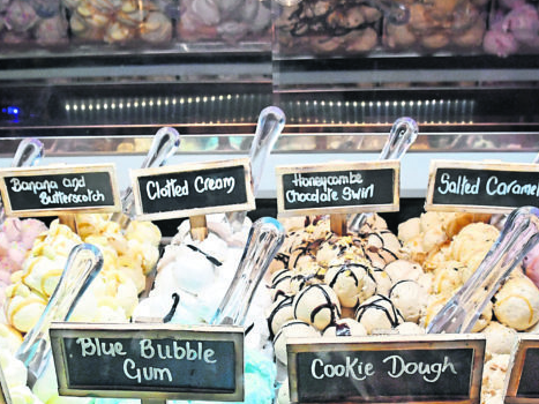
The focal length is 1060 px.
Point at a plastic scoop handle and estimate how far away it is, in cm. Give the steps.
Location: (59, 307)
Opposite edges: (29, 386), (92, 245)
Apparent span = √((92 − 29)² + (386 − 245)²) = 154 px
Physical span ≈ 10.8 cm
Depth = focal length × physical span / apparent span = 1060 × 10.8 / 154 = 74.3 cm
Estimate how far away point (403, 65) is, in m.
1.138
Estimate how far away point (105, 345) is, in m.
0.593
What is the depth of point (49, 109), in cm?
111.3
